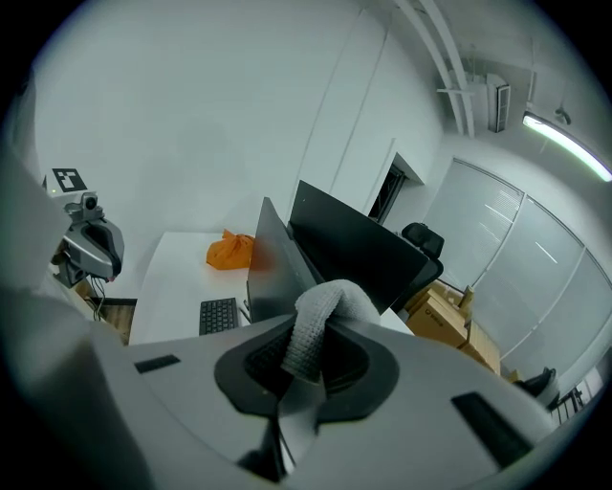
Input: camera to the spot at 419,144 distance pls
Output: 1.304 metres
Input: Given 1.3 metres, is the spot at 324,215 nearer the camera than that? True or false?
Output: true
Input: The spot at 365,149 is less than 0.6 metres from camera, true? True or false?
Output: false
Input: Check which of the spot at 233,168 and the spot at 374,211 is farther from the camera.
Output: the spot at 374,211
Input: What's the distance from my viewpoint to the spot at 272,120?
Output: 0.664 metres
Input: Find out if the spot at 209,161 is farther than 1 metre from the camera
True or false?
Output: false
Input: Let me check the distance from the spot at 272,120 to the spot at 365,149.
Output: 0.797 metres
